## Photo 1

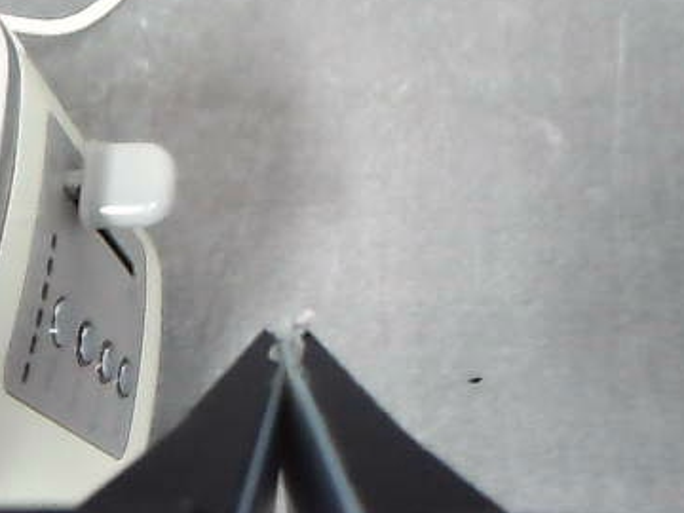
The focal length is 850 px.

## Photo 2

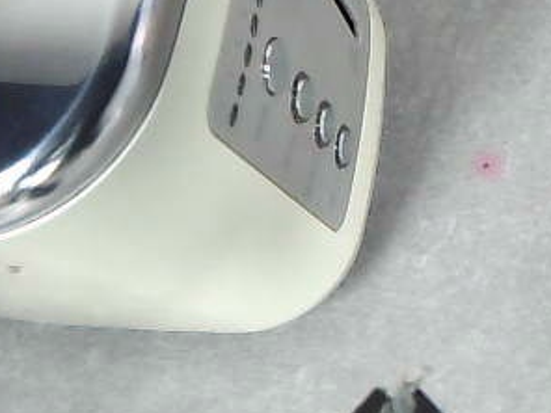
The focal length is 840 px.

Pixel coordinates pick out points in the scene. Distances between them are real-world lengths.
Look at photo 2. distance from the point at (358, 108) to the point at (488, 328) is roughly 9.7 cm
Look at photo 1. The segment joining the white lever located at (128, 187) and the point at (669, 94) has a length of 27.4 cm.
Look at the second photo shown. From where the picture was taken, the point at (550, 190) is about 31.1 cm away.
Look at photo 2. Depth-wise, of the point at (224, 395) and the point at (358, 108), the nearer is the point at (358, 108).
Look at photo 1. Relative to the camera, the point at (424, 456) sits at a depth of 9.5 cm.
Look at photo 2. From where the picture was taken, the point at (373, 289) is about 32.7 cm away.
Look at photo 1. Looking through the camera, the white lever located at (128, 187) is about 25.8 cm away.
